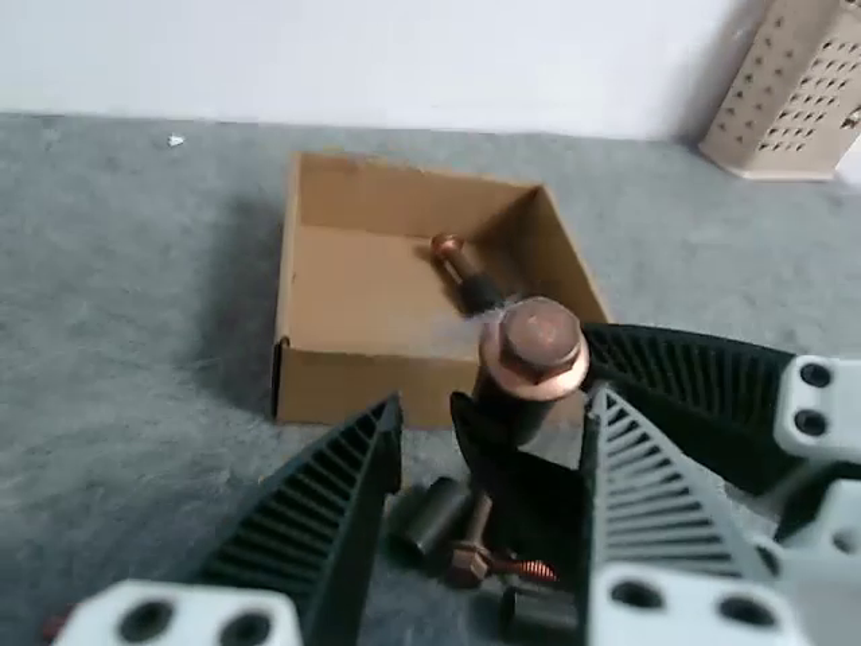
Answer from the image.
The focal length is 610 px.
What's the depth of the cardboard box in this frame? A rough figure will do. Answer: 31 cm.
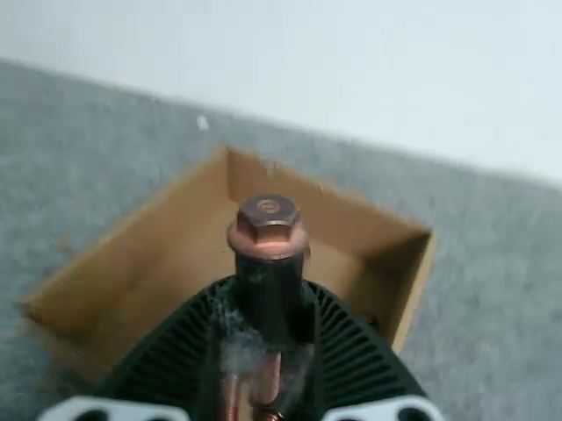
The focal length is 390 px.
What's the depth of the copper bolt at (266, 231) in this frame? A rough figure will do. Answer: 9 cm.
